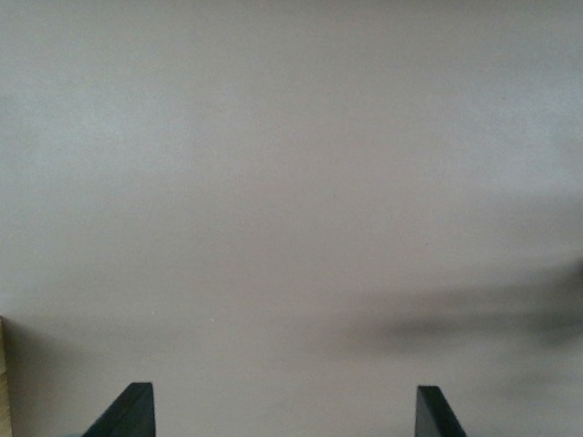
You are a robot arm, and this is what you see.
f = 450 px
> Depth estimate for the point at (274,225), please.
About 0.555 m from the camera.
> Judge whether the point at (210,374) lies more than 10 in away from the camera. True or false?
True.
